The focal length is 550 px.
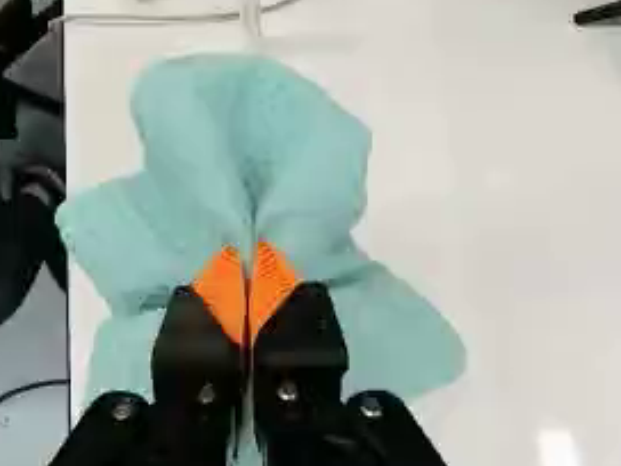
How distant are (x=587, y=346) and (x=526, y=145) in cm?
15.8

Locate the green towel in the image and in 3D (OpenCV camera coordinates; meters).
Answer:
(245,140), at (-0.030, -0.043, 0.247)

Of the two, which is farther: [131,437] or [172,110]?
[172,110]

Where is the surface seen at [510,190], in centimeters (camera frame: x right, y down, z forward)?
(15.7, -3.5, 45.7)

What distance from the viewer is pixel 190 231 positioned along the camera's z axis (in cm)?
24.0

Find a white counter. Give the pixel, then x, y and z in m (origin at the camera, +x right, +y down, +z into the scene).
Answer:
(539, 446), at (0.161, 0.150, 0.434)

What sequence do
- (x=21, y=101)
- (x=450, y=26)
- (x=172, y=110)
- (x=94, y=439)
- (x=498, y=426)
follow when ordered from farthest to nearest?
(x=21, y=101) > (x=450, y=26) > (x=498, y=426) > (x=172, y=110) > (x=94, y=439)

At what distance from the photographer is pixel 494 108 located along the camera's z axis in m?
0.466

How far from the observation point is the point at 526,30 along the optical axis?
1.568 feet

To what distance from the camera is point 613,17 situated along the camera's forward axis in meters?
0.468

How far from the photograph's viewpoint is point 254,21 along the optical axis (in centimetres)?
41.4

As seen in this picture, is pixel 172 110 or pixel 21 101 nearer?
pixel 172 110

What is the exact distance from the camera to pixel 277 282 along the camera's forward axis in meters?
0.215

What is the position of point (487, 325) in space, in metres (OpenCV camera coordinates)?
(0.130, 0.067, 0.442)

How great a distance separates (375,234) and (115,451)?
342 mm

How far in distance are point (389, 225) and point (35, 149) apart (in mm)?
1025

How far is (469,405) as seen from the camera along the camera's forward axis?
17.07 inches

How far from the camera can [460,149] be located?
45.9cm

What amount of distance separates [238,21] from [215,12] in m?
0.022
